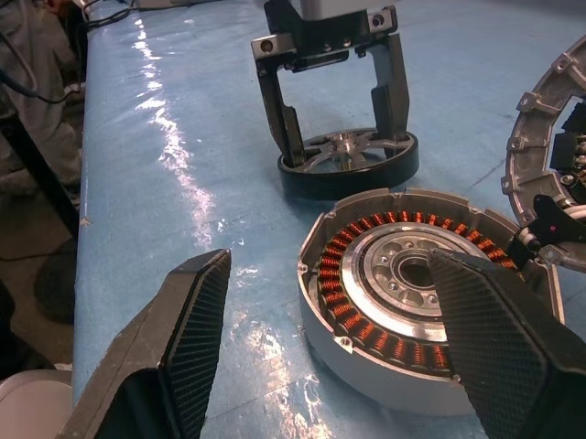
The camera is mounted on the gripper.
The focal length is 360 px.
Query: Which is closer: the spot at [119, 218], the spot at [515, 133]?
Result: the spot at [515, 133]
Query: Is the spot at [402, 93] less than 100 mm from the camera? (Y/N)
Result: N
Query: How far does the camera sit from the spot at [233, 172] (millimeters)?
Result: approx. 257 mm
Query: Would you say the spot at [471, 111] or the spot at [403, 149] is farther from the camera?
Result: the spot at [471, 111]
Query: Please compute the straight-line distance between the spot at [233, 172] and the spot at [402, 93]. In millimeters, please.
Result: approx. 123 mm
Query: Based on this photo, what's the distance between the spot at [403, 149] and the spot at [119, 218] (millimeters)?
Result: approx. 179 mm
